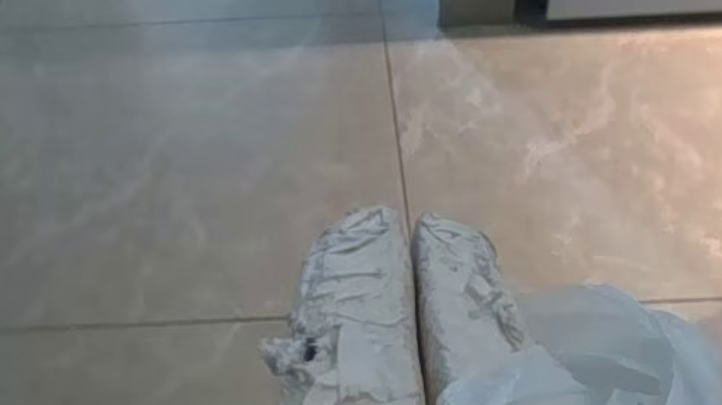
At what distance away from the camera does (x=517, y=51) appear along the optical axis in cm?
138.1

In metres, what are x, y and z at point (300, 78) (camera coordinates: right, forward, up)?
(-0.092, 1.337, 0.177)

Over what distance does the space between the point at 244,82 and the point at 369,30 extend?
0.743 ft

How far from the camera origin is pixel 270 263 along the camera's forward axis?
1051mm

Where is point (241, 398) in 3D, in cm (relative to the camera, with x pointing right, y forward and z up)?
(-12.4, 90.7, -19.9)

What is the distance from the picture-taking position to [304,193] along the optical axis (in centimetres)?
114.7

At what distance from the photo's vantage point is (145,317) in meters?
0.991

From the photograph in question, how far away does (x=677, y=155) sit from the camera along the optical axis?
1.200 metres

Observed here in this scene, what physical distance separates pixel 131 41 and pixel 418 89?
1.488ft

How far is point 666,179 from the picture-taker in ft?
3.812

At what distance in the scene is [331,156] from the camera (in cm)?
120.0

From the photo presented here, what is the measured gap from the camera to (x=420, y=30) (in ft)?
4.700

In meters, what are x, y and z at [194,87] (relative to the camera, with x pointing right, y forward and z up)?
(-0.242, 1.322, 0.162)

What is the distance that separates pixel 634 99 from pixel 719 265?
12.74 inches

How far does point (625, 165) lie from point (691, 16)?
388mm

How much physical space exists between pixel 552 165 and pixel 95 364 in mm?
616

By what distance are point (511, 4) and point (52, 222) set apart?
0.752 meters

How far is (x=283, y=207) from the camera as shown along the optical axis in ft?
3.703
